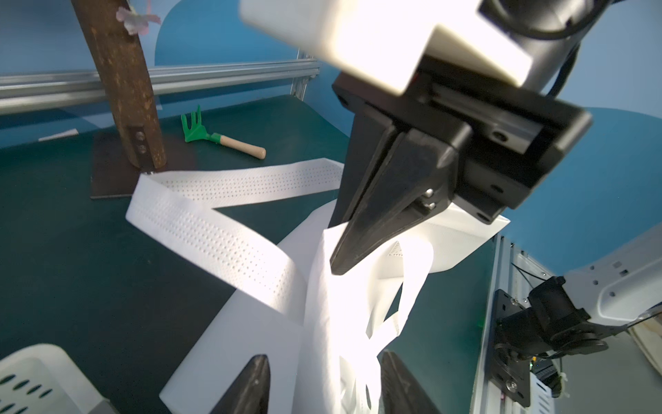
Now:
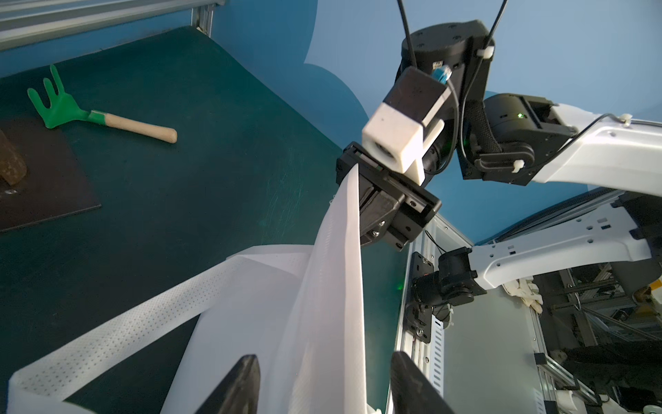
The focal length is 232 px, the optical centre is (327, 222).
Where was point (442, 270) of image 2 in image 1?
[542, 308]
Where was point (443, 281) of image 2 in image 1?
[546, 322]
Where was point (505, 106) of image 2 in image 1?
moved
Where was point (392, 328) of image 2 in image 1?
[470, 376]
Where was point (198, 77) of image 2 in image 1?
[288, 122]
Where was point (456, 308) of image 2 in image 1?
[577, 386]
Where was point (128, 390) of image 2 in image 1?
[180, 336]
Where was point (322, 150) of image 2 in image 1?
hidden
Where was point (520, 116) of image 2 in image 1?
moved
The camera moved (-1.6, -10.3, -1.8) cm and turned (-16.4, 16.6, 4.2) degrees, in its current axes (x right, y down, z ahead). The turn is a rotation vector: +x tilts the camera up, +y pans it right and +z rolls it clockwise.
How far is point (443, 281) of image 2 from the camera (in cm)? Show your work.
Same point in image 1: (546, 322)
Lens distortion: small, but non-square pixels can throw off triangulation
Depth by eye ≈ 44.8 cm
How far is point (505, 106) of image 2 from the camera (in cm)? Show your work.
Same point in image 1: it moved, so can't triangulate
Depth by eye ≈ 22.5 cm
